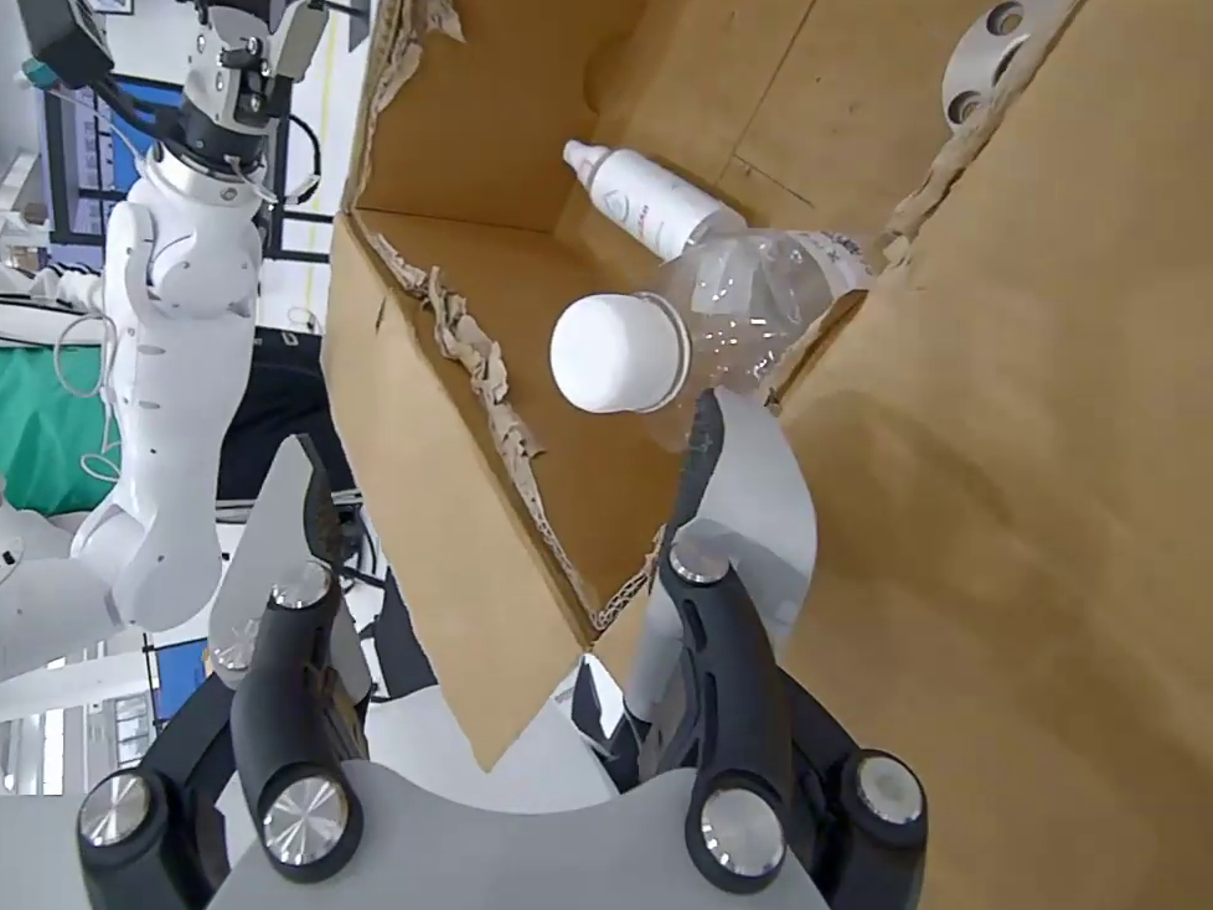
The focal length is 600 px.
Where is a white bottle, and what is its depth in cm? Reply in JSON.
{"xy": [631, 190], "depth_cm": 31.7}
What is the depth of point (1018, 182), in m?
0.099
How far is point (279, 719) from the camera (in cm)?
7.0
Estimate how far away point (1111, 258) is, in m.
0.090
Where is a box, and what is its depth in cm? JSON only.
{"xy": [1083, 444], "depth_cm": 9.7}
